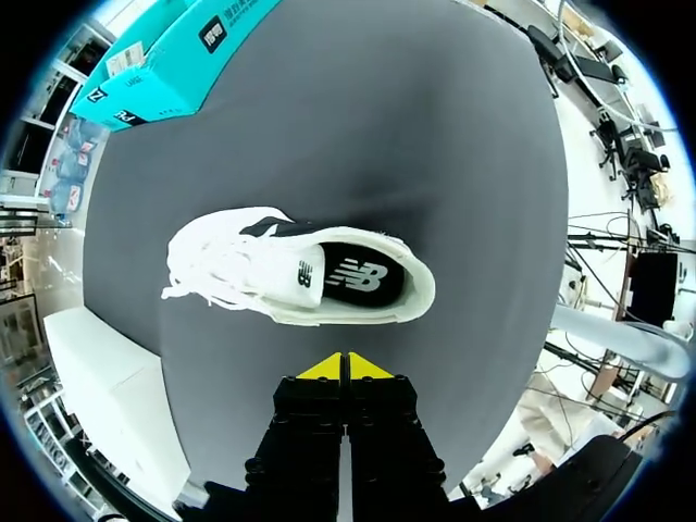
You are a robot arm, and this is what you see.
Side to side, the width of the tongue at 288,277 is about 43 millimeters.
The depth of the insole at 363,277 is 235 millimeters.
